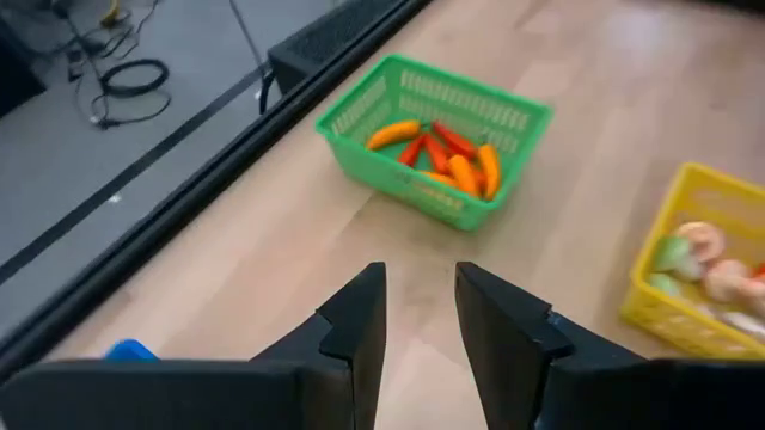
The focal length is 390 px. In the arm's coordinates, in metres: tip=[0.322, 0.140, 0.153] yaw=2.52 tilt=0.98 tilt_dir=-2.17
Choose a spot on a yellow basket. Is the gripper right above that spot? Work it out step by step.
Yellow basket: pixel (713, 197)
Going straight down, the gripper lands at: (413, 402)
Offset right in the picture ≈ 0.208 m
Offset up in the picture ≈ 0.117 m
Picture right, in the arm's axes = (cos(yaw), sin(yaw)) = (cos(2.52), sin(2.52)) = (-0.813, 0.582)
Picture up, in the arm's axes = (-sin(yaw), cos(yaw)) = (-0.582, -0.813)
Move = offset right * picture right + offset up * picture up = 0.208 * (-0.813, 0.582) + 0.117 * (-0.582, -0.813) = (-0.237, 0.026) m
Goal = tip + move = (0.322, 0.140) + (-0.237, 0.026) = (0.085, 0.166) m
Length of the move = sqrt((-0.237)^2 + 0.026^2) = 0.238 m
Lined up (within 0.02 m)? 0.238 >= 0.02, so no
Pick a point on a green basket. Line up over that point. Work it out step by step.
Green basket: pixel (404, 90)
Going straight down, the gripper lands at: (413, 402)
Offset right in the picture ≈ 0.002 m
Offset up in the picture ≈ 0.257 m
Picture right, in the arm's axes = (cos(yaw), sin(yaw)) = (cos(2.52), sin(2.52)) = (-0.813, 0.582)
Picture up, in the arm's axes = (-sin(yaw), cos(yaw)) = (-0.582, -0.813)
Move = offset right * picture right + offset up * picture up = 0.002 * (-0.813, 0.582) + 0.257 * (-0.582, -0.813) = (-0.151, -0.208) m
Goal = tip + move = (0.322, 0.140) + (-0.151, -0.208) = (0.171, -0.068) m
Length of the move = sqrt((-0.151)^2 + (-0.208)^2) = 0.257 m
Already lined up (within 0.02 m)? 0.257 >= 0.02, so no
